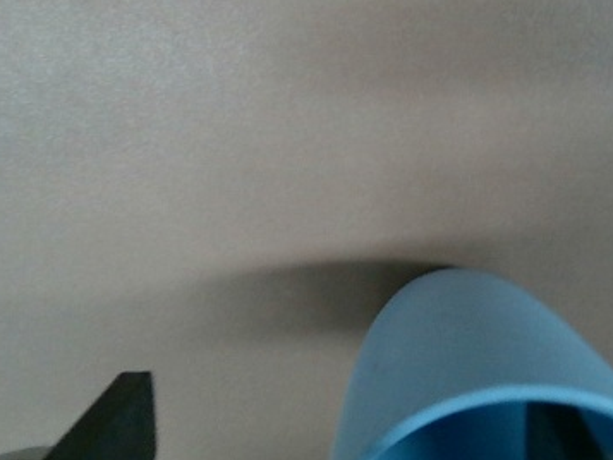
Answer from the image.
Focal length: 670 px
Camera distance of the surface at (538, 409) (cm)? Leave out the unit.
13.9
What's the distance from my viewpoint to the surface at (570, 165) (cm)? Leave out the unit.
20.4
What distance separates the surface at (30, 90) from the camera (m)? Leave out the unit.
0.210
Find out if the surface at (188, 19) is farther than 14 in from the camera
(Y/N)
N
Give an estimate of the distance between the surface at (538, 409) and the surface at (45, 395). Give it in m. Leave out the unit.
0.165
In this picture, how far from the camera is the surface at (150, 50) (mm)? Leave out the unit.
204
